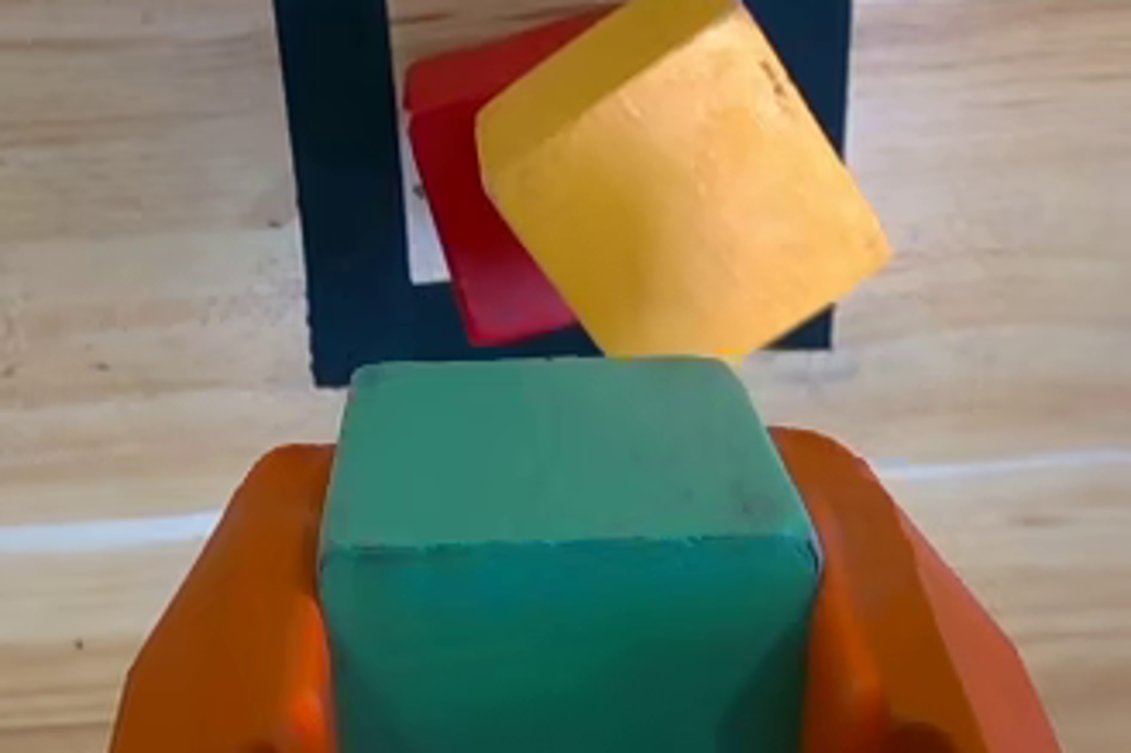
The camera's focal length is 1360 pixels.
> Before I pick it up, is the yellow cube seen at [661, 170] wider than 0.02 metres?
Yes
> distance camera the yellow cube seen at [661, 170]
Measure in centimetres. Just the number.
16.9
